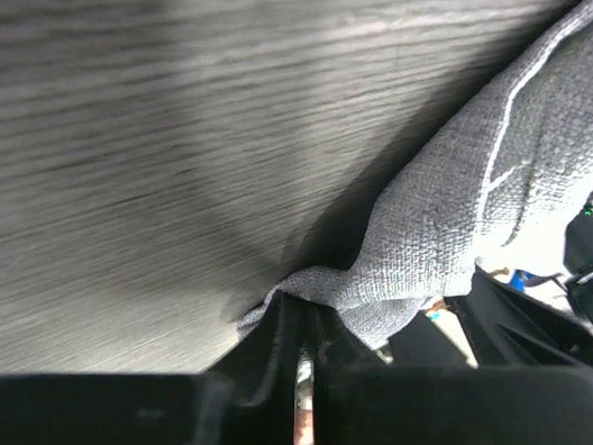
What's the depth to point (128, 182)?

0.057 m.

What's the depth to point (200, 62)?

0.046 m.

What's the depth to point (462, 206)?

0.087 m.

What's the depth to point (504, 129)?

0.086 m.

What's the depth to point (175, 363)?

0.172 m.

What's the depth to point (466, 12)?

0.061 m.

